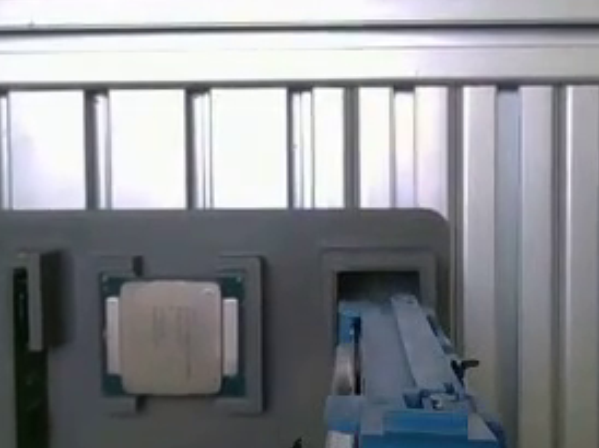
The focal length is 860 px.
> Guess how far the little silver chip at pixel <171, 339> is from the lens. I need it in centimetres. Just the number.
31.6
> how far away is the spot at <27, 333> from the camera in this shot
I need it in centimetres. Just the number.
31.3
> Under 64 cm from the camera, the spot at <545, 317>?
Yes
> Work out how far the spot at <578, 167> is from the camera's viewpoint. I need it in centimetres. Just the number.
32.7
